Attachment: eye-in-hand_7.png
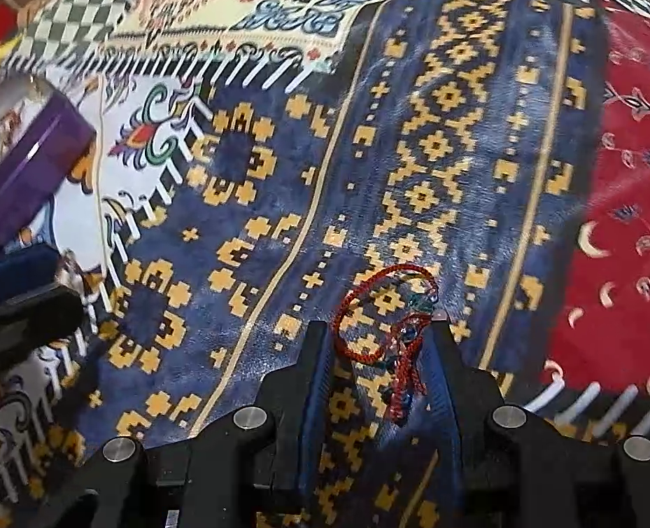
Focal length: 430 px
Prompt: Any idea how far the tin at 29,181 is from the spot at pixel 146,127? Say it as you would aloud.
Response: Sixty-six millimetres

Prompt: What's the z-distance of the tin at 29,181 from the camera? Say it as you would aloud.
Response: One hundred seventy-two millimetres

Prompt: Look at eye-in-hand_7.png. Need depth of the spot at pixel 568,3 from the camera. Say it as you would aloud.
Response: One hundred twenty-five millimetres

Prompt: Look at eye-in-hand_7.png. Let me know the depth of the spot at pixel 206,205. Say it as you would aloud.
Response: One hundred sixty-three millimetres

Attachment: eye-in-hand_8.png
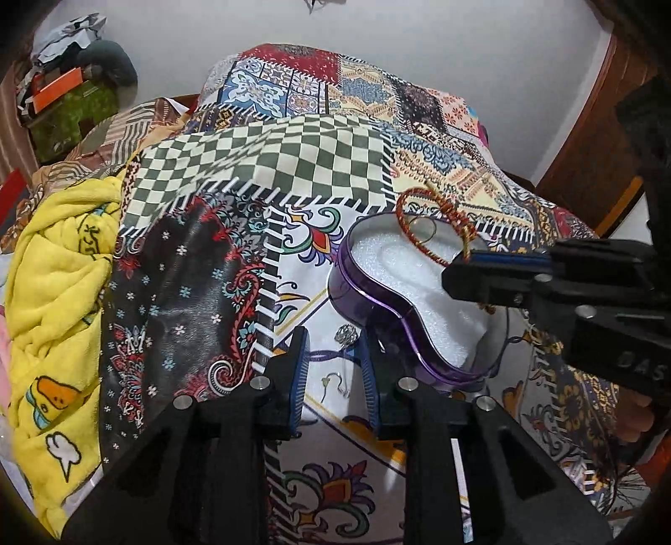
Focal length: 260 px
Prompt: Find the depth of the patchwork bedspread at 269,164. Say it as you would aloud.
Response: One hundred sixty-three millimetres

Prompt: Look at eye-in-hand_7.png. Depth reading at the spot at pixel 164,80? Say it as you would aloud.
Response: One hundred eighty-seven millimetres

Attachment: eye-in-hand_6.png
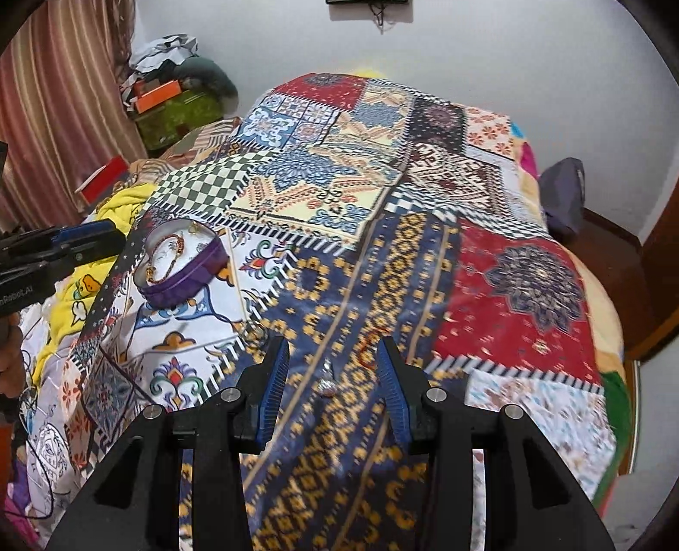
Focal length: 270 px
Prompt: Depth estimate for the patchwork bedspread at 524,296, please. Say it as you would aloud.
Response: One hundred eighty-four millimetres

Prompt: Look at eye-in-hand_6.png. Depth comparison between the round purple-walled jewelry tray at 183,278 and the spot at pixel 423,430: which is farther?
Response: The round purple-walled jewelry tray at 183,278

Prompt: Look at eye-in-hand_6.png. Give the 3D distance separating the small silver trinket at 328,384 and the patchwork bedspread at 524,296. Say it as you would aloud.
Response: One hundred seventy-six millimetres

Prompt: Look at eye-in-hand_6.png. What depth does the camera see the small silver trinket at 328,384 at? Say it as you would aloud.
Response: One hundred eighty-nine millimetres

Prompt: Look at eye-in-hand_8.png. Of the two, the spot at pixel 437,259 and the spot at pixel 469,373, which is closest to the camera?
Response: The spot at pixel 469,373

